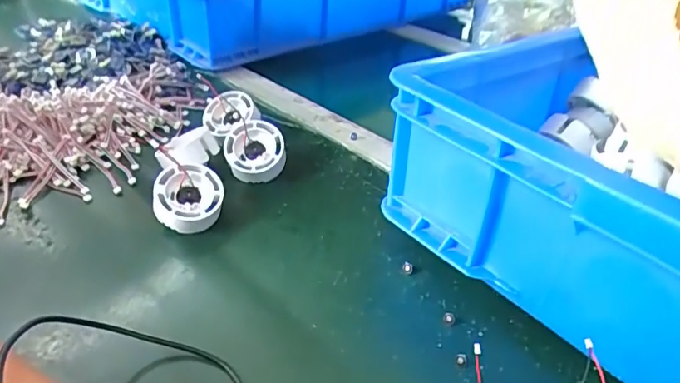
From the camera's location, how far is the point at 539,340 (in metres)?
0.345

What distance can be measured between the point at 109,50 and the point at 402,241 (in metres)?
0.470

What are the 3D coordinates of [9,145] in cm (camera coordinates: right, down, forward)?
(-31.0, -4.3, 48.2)

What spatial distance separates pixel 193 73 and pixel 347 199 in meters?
0.308

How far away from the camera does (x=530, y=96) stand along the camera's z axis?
469 mm

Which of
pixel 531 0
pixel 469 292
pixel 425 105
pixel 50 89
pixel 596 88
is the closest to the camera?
pixel 425 105

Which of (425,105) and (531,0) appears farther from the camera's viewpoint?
(531,0)

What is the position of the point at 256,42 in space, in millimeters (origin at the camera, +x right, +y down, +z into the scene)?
(-114, -203, 697)

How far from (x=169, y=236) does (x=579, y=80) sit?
39.9 cm

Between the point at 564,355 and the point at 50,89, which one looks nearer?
the point at 564,355

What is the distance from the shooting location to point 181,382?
0.316 m

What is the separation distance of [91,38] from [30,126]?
217 mm

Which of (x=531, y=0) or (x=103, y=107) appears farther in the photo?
(x=531, y=0)

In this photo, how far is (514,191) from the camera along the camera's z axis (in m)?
0.309

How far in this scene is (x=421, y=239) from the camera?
0.384m

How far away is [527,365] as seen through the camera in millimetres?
329

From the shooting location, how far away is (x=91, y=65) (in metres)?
0.623

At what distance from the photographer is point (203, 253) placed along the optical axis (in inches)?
16.44

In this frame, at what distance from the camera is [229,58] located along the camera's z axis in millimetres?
664

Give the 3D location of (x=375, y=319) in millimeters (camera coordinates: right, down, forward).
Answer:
(25, 90, 360)

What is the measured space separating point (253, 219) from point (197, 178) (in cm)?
5.9

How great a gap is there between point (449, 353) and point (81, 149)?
0.385 m

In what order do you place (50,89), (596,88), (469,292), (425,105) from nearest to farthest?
1. (425,105)
2. (469,292)
3. (596,88)
4. (50,89)
